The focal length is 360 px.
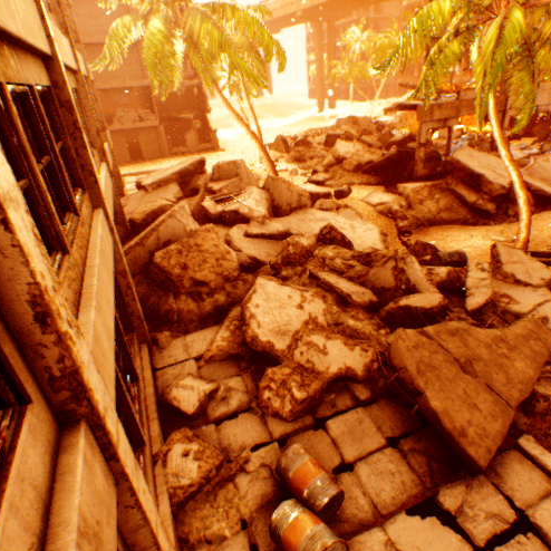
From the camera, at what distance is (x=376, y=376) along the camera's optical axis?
22.4 feet

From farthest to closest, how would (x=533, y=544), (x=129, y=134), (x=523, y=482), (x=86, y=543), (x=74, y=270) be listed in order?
(x=129, y=134) → (x=523, y=482) → (x=533, y=544) → (x=74, y=270) → (x=86, y=543)

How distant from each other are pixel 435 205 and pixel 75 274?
14.2 meters

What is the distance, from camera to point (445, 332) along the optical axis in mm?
6305

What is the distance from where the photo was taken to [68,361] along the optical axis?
2.17 metres

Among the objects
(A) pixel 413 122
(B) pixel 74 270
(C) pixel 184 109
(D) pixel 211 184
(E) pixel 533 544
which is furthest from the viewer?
(C) pixel 184 109

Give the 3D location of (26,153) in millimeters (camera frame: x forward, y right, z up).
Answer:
(3250, -2205, 1090)

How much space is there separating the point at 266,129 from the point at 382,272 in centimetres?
6405

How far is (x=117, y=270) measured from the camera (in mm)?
7081

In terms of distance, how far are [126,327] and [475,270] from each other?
7.88 meters

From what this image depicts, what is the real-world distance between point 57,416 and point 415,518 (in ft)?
15.5

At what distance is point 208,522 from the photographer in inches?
197

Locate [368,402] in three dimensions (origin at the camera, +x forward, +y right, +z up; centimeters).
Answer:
(654, 173, -232)

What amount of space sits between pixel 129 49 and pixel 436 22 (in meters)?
28.0

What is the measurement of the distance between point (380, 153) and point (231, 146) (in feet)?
68.3

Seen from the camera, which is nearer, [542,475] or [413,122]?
[542,475]

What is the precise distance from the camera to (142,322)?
7.75 m

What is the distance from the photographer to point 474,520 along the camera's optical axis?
4.63 meters

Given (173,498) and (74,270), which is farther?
(173,498)

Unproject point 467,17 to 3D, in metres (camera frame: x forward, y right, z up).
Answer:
(8.54, 4.81, 6.45)

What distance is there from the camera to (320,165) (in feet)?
72.7

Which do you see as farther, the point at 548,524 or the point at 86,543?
the point at 548,524

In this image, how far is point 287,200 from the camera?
1282 cm
